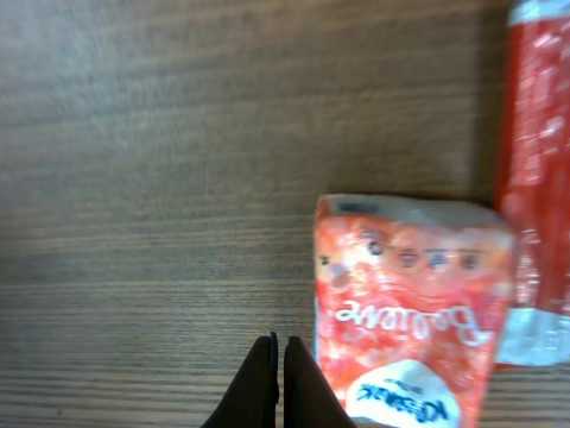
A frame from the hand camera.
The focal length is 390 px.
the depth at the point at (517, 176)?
Roughly 0.109m.
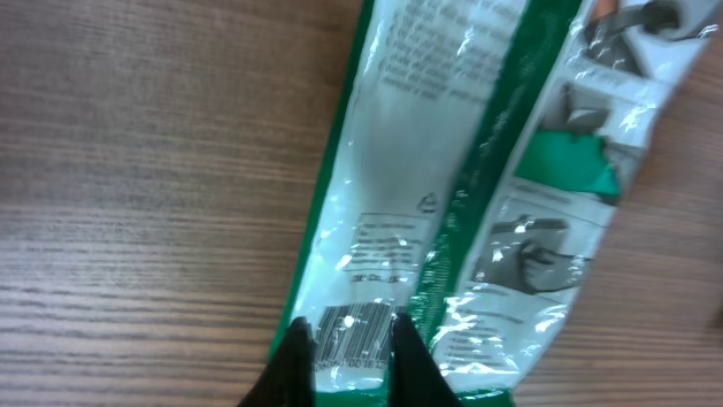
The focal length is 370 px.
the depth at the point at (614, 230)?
Roughly 0.180m.
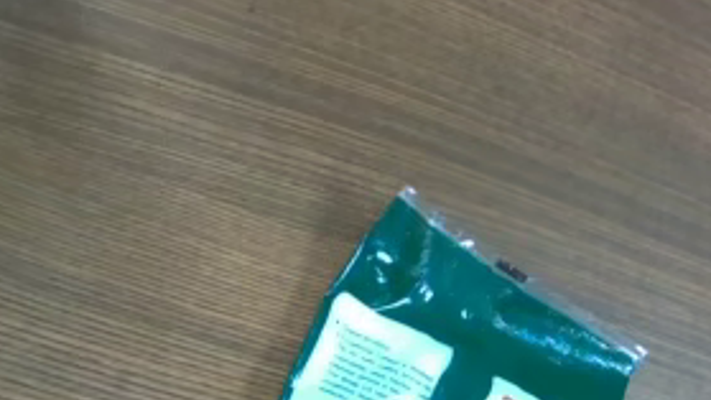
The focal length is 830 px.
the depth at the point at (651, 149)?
Roughly 0.388m.
